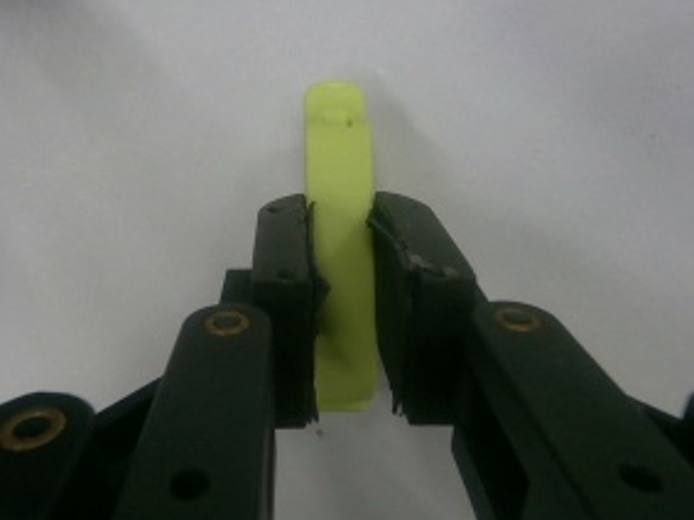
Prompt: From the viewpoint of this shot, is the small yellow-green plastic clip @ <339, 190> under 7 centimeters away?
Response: no

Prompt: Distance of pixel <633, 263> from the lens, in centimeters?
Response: 11.3 centimeters.

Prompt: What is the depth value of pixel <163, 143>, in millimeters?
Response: Depth: 137 millimeters.

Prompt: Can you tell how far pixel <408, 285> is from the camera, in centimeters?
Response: Roughly 7.6 centimeters.

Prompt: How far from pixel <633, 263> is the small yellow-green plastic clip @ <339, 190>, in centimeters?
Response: It's about 6.3 centimeters.

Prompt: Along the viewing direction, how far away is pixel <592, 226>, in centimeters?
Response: About 11.5 centimeters from the camera.

